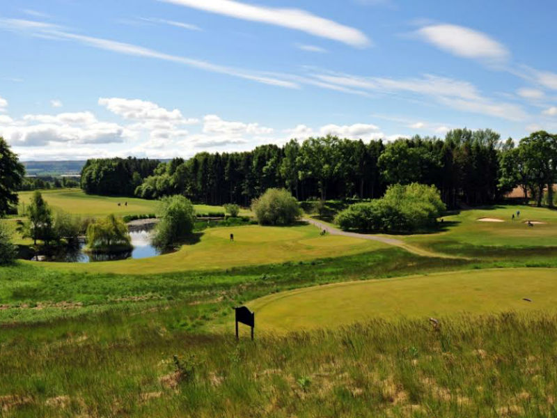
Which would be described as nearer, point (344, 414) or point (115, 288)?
point (344, 414)

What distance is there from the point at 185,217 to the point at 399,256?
38.4 meters

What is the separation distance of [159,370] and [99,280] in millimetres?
27624

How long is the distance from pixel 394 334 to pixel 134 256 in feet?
177

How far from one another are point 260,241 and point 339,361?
1970 inches

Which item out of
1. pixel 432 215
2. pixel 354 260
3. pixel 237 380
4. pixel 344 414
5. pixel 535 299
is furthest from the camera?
pixel 432 215

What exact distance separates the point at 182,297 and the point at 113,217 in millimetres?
42405

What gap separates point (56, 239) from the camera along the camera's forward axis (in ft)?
213

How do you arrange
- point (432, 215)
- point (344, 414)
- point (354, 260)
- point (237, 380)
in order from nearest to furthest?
1. point (344, 414)
2. point (237, 380)
3. point (354, 260)
4. point (432, 215)

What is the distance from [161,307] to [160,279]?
1434cm

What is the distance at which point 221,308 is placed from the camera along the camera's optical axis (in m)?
20.0

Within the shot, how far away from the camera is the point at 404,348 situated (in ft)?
35.5

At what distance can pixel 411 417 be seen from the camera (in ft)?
22.0

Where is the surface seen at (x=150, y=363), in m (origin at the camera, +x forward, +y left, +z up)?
(11.44, 3.64, -4.40)

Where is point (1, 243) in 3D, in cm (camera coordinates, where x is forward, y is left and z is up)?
(4272, 2947, -367)

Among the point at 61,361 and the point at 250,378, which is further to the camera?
the point at 61,361

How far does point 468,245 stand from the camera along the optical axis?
48.0m

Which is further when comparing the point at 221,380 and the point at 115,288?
the point at 115,288

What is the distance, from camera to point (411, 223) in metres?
67.4

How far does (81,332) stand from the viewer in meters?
17.4

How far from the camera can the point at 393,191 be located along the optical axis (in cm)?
7631

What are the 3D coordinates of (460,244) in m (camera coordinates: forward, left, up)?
(49.03, -22.26, -4.30)

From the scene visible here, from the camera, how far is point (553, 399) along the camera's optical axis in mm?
6957
